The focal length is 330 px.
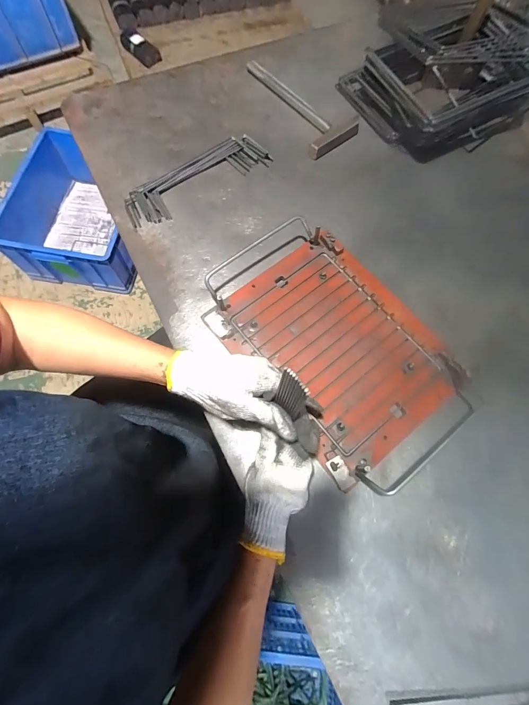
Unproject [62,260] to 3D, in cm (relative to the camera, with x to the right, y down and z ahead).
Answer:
(-66.7, -30.6, 109.3)

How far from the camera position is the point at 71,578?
19.9 centimetres

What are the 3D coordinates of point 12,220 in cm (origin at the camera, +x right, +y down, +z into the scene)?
(-92.7, -48.8, 121.8)

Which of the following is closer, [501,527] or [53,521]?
[53,521]

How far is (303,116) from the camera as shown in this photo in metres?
0.620

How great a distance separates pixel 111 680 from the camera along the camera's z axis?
0.640 feet

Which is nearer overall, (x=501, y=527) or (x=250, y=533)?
(x=250, y=533)

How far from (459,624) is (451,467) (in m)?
0.167

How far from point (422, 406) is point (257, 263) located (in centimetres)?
31.5

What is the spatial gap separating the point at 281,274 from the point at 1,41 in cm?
187.7

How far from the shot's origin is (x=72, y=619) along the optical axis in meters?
0.187

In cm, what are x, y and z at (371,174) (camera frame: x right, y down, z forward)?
(18.3, -30.3, 56.2)

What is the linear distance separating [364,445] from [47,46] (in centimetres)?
214.9

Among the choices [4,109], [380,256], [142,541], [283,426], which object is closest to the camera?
[142,541]

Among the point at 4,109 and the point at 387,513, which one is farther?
the point at 4,109

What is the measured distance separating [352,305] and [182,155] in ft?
1.317

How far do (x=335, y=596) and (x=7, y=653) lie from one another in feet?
1.085

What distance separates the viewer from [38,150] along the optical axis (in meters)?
1.202

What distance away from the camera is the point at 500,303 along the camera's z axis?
509 millimetres

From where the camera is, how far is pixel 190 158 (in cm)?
58.0

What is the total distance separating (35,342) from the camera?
326mm

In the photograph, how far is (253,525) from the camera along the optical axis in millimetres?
341

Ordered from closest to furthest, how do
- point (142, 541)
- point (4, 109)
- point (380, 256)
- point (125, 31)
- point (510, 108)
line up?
1. point (142, 541)
2. point (380, 256)
3. point (510, 108)
4. point (4, 109)
5. point (125, 31)
